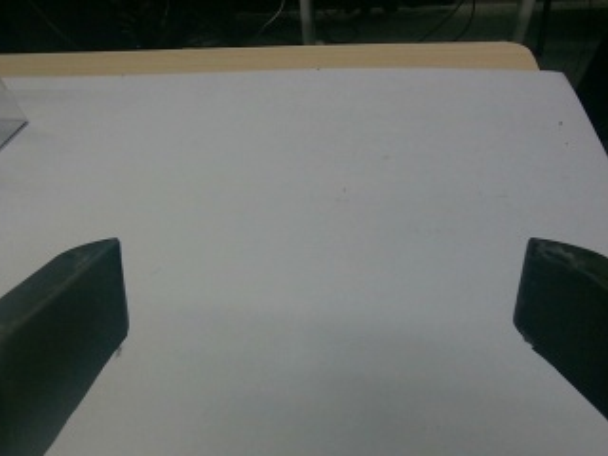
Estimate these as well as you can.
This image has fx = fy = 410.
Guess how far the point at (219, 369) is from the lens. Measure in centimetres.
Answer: 19.6 centimetres
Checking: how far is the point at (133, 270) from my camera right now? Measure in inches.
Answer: 9.4 inches
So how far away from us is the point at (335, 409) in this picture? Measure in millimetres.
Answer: 181 millimetres
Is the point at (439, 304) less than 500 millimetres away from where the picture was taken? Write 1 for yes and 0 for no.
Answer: 1
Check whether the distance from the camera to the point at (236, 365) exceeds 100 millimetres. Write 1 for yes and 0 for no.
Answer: 1
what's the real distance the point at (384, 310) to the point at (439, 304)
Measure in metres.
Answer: 0.028 metres
